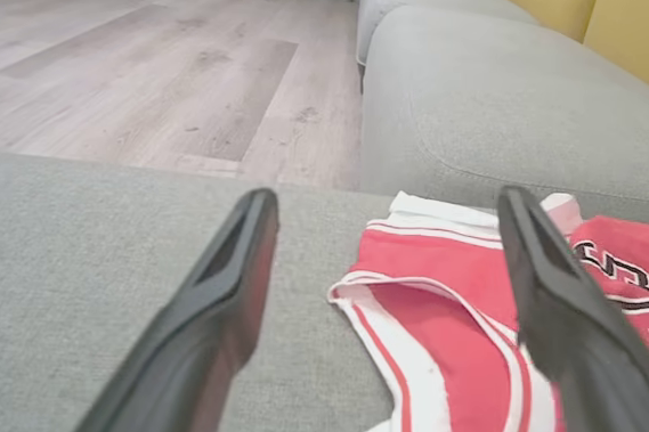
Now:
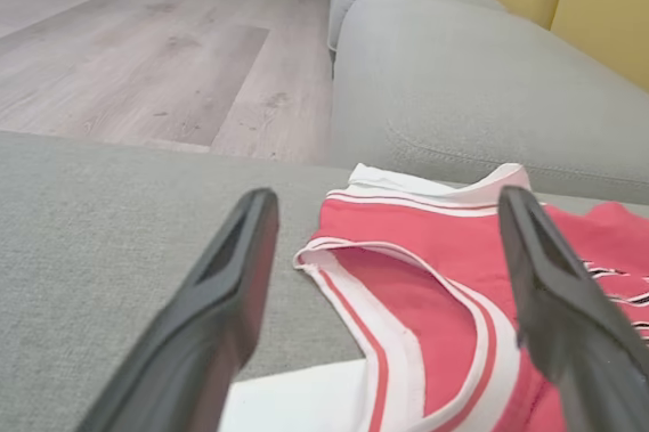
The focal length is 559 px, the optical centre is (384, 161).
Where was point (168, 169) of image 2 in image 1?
[205, 198]
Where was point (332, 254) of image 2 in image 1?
[368, 289]
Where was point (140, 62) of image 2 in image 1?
[172, 76]
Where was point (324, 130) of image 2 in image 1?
[353, 145]
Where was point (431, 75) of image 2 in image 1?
[466, 93]
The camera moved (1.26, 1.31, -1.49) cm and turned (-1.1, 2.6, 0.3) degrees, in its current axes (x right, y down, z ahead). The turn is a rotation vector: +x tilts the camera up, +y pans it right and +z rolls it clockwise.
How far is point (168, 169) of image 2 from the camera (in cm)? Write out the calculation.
Match in image 1: (205, 198)
Lens distortion: small
With the camera's turn undone = (205, 198) rotated by (1.1, -2.6, -0.3) degrees = (177, 189)
Shift in y = 189 − 169 = 20 px
Pixels from centre = 189 − 161 = 28 px
Depth = (focal length × move down − pixels from centre × move ahead) / shift = (559 × 1.31 − 28 × (-1.49)) / 20 = (732.29 − (-41.72)) / 20 = 774.01 / 20 = 38.7 cm
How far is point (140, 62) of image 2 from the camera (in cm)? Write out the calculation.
Match in image 1: (172, 76)
Lens distortion: small
With the camera's turn undone = (172, 76) rotated by (1.1, -2.6, -0.3) degrees = (141, 64)
Shift in y = 64 − 62 = 2 px, too small to triangulate
Estimated depth ≈ 167.3 cm
